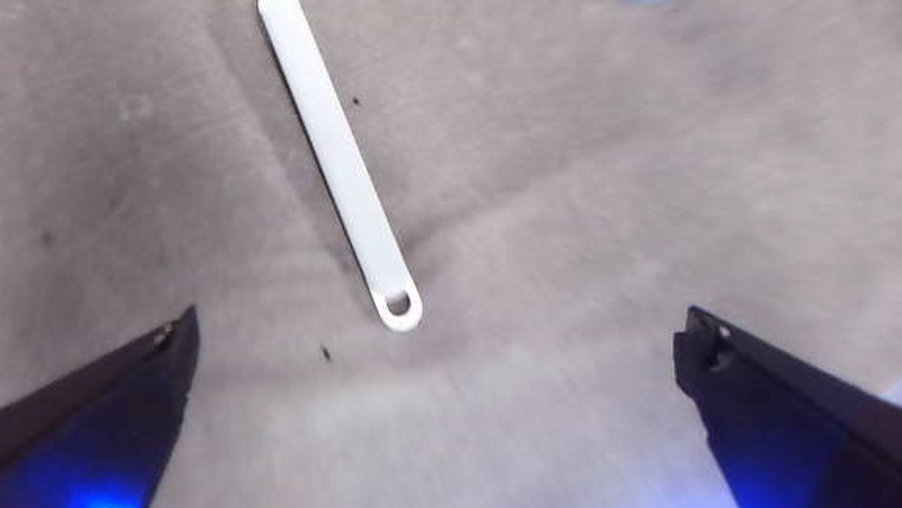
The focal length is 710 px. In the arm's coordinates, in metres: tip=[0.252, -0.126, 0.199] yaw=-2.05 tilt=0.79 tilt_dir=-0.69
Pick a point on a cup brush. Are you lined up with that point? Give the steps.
Cup brush: pixel (329, 134)
Where the gripper would land, going straight down: (353, 445)
Error right in the picture ≈ -0.019 m
Error up in the picture ≈ 0.129 m
Picture right, in the arm's axes = (cos(yaw), sin(yaw)) = (cos(-2.05), sin(-2.05)) = (-0.461, -0.887)
Picture up, in the arm's axes = (-sin(yaw), cos(yaw)) = (0.887, -0.461)
Move = error right × picture right + error up × picture up = -0.019 × (-0.461, -0.887) + 0.129 × (0.887, -0.461) = (0.123, -0.043) m
Target = tip + move = (0.252, -0.126) + (0.123, -0.043) = (0.375, -0.169) m
Distance to move = √(0.123² + (-0.043)²) = 0.130 m
Lined up (within 0.02 m)? 0.130 ≥ 0.02, so no
